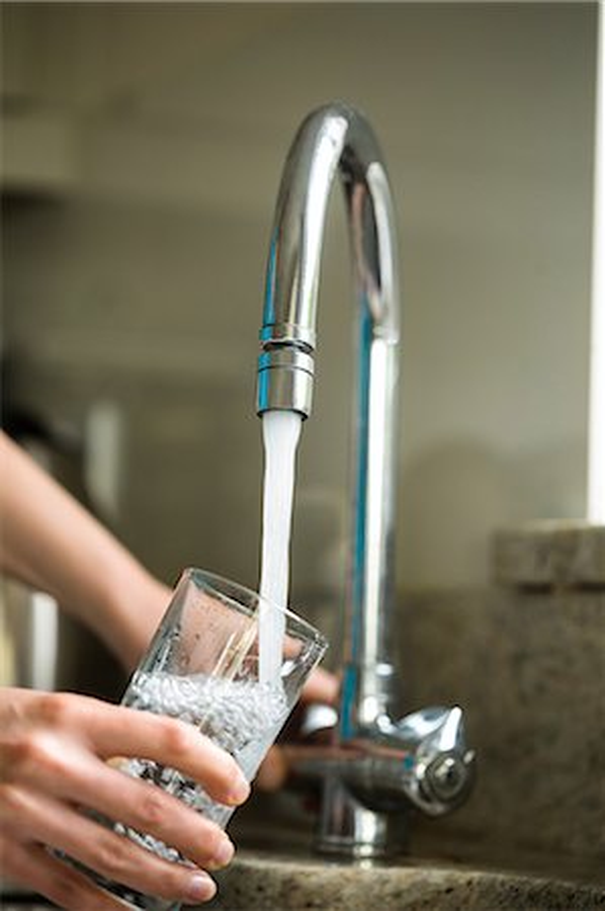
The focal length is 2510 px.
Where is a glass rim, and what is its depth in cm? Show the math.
Position in the image: (255, 598)
Opposite edges: (185, 567), (328, 642)
Apparent span = √((328 − 185)² + (642 − 567)²) = 161 px
Physical span ≈ 6.8 cm
Depth = focal length × physical span ÷ apparent span = 2510 × 6.8 ÷ 161 = 106.0 cm
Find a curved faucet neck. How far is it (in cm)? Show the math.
Position in the image: (308, 221)
Opposite edges: (310, 351), (344, 106)
Apparent span = √((344 − 310)² + (351 − 106)²) = 247 px
Physical span ≈ 11.3 cm
Depth = focal length × physical span ÷ apparent span = 2510 × 11.3 ÷ 247 = 114.8 cm
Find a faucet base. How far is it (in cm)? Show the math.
Position in the image: (357, 826)
Opposite edges: (322, 808), (403, 849)
Apparent span = √((403 − 322)² + (849 − 808)²) = 91 px
Physical span ≈ 4.6 cm
Depth = focal length × physical span ÷ apparent span = 2510 × 4.6 ÷ 91 = 126.9 cm
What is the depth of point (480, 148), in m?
1.500
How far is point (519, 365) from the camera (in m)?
1.462
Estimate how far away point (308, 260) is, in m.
1.099
